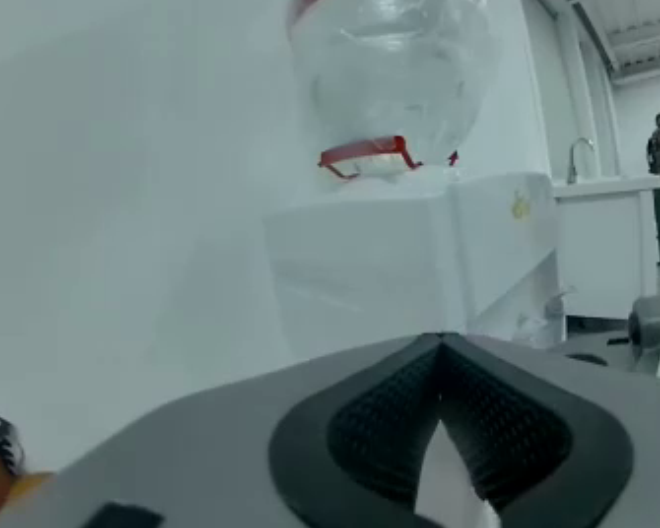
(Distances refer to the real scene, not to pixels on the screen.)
Distance, pixel [491, 365] to pixel [485, 383]?
Around 0.6 cm.
How far is pixel [385, 30] beyond pixel [521, 361] as seen from the camera?
Around 15.2 cm.
Give me the range from the camera to pixel [534, 414].
Around 6.0 cm.
Depth to pixel [485, 383], please.
Around 8.0 cm.
pixel [635, 391] further from lens than pixel [491, 365]
Return a boolean.
False
If I'm looking through this camera, how far away is pixel [272, 389]?
Around 8.3 cm.
